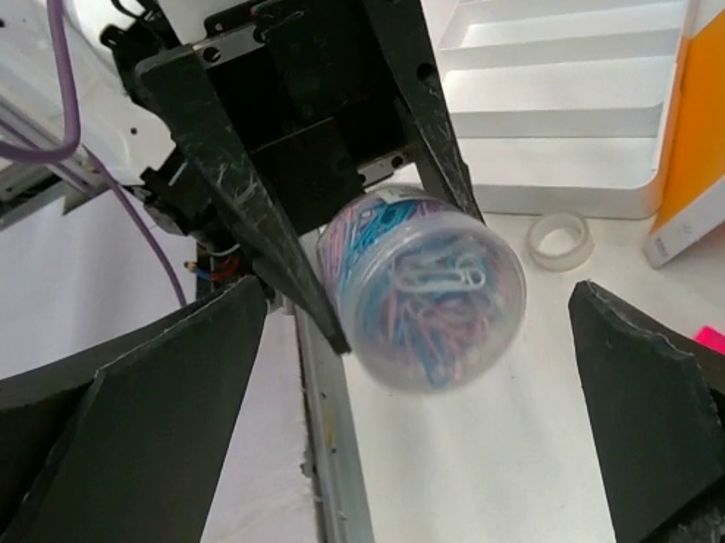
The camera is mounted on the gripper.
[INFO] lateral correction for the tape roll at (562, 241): right
